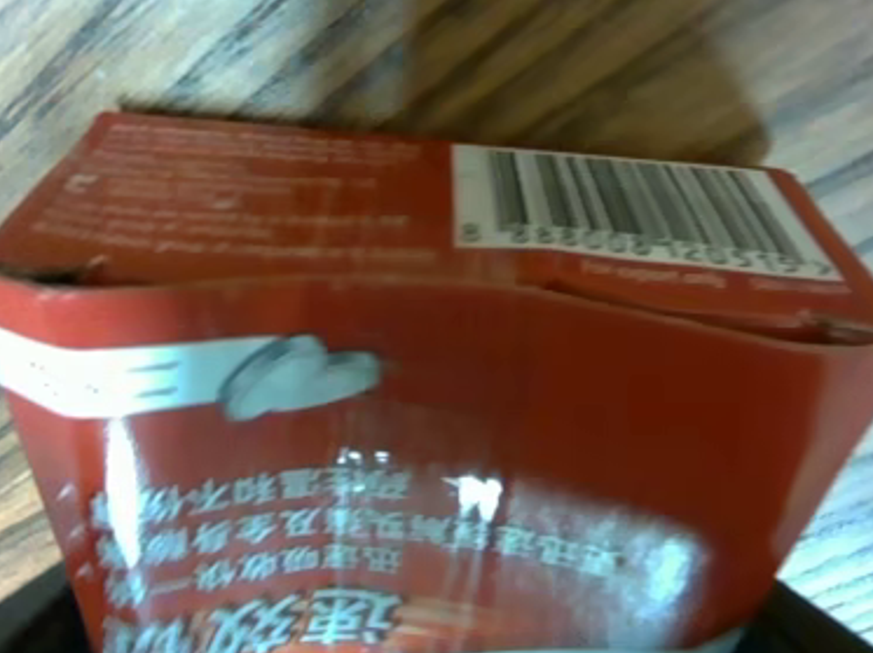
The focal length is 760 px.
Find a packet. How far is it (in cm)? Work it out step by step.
Pixel: (445, 392)
Edge pixels: (11, 405), (834, 477)
Size in pixels = sqrt((834 - 11)^2 + (477 - 405)^2) = 826 px
Physical size ≈ 6.3 cm
Depth = focal length * physical size / size in pixels = 760 * 6.3 / 826 = 5.8 cm
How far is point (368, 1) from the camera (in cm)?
7.2
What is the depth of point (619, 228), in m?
0.063
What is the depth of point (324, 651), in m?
0.067
